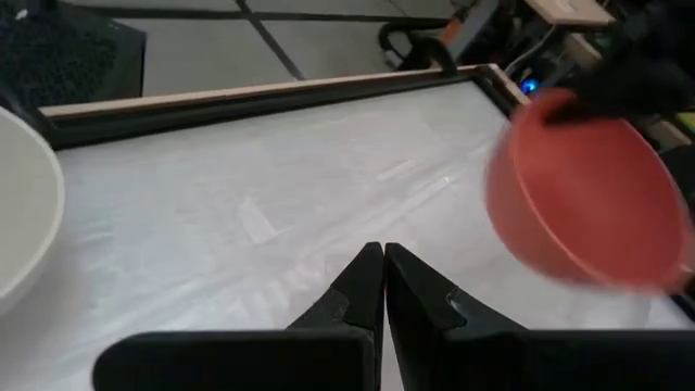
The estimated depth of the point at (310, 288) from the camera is 11.6 inches.
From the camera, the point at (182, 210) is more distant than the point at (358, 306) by 8.5 inches.
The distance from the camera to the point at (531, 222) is 8.6 inches.
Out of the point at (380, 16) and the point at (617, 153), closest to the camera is the point at (617, 153).
